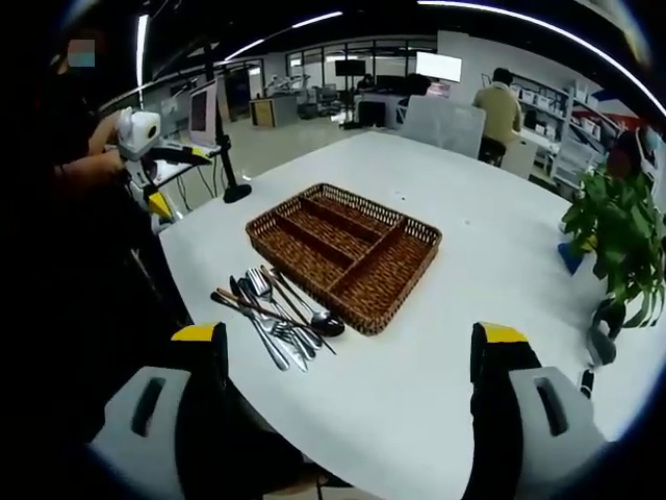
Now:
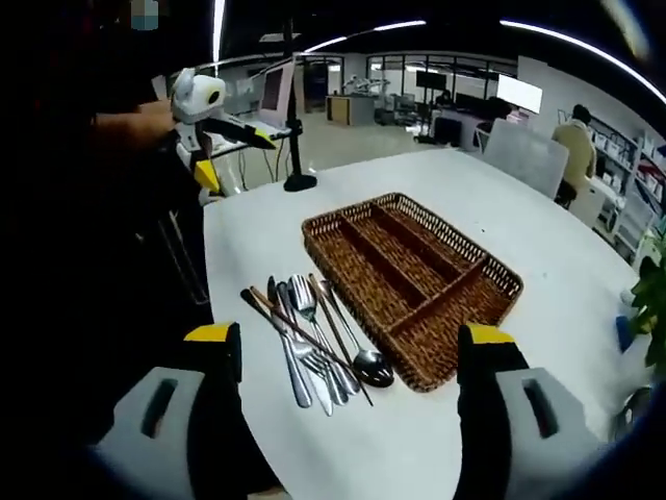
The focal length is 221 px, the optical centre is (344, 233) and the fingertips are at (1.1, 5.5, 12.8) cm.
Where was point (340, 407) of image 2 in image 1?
[311, 362]
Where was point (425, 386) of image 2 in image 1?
[373, 329]
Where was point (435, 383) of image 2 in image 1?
[380, 326]
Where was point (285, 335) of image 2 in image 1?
[254, 319]
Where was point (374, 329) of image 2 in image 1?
[319, 293]
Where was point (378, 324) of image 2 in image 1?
[320, 288]
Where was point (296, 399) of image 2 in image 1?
[276, 365]
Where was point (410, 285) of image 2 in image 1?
[341, 254]
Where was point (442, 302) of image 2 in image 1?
[371, 262]
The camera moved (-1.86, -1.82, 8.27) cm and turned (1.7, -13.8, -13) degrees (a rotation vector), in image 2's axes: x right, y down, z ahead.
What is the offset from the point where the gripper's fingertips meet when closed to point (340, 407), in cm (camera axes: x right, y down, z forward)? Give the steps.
In image 1: (311, 362)
Lens distortion: too large to triangulate
Estimated depth ≈ 19.6 cm
Right of the camera ≈ -0.4 cm
Down from the camera ≈ 20.2 cm
Offset = (right, down, depth) − fingertips = (-0.4, 20.2, 19.6) − (1.1, 5.5, 12.8) = (-1.5, 14.7, 6.8) cm
If I closed now, would that point be between the fingertips? no
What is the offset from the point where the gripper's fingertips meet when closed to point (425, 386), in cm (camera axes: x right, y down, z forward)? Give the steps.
In image 1: (373, 329)
Lens distortion: too large to triangulate
Estimated depth ≈ 19.7 cm
Right of the camera ≈ 9.4 cm
Down from the camera ≈ 17.8 cm
Offset = (right, down, depth) − fingertips = (9.4, 17.8, 19.7) − (1.1, 5.5, 12.8) = (8.3, 12.3, 6.9) cm
If I closed now, would that point be between the fingertips? no
